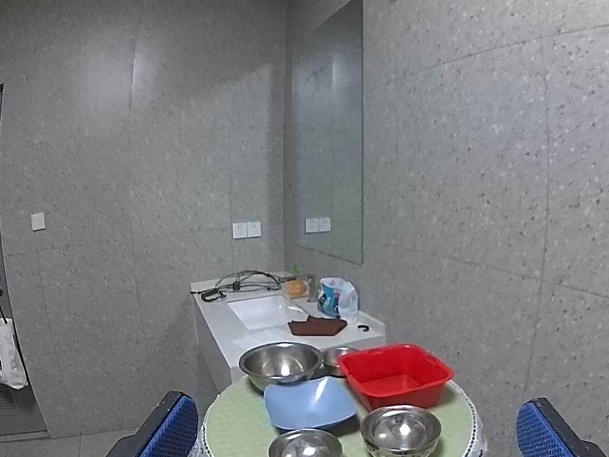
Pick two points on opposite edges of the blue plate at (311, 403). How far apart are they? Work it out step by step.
Real span ≈ 18.0 cm
Edges: (266, 409), (353, 398)
Span in pixels = √((353 - 266)² + (409 - 398)²) = 88 px
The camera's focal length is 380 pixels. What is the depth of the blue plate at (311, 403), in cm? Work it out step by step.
Distance = focal length × real span / span in pixels = 380 × 18.0 / 88 = 77.7 cm
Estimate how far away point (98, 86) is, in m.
1.551
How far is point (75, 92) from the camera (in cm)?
148.9
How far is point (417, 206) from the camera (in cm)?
119.8
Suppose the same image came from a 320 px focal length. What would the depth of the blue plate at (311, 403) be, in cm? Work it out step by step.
Distance = focal length × real span / span in pixels = 320 × 18.0 / 88 = 65.5 cm
